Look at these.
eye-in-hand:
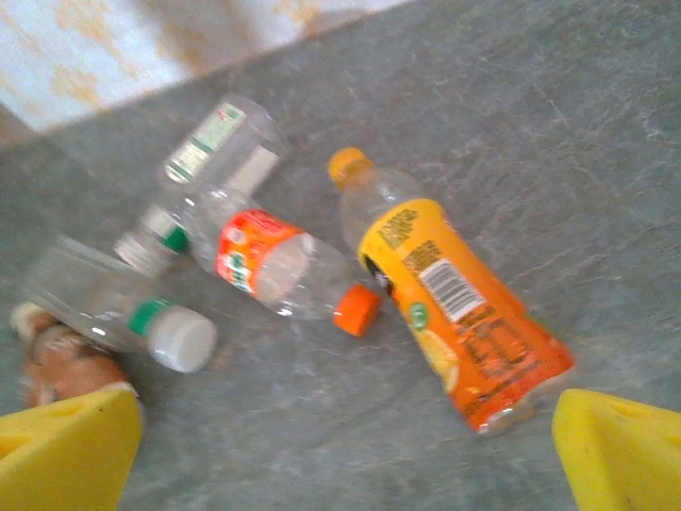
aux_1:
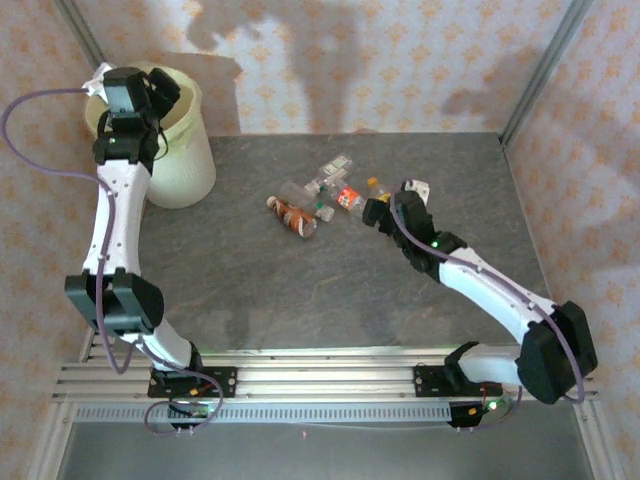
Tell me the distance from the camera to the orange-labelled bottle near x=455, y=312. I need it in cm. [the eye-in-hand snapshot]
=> 21.0cm
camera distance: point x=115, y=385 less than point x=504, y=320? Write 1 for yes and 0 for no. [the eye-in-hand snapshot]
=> 0
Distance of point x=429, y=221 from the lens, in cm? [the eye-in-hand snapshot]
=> 24.1cm
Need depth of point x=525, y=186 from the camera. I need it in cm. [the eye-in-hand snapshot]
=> 29.9cm
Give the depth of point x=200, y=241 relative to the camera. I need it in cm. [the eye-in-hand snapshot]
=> 30.5cm
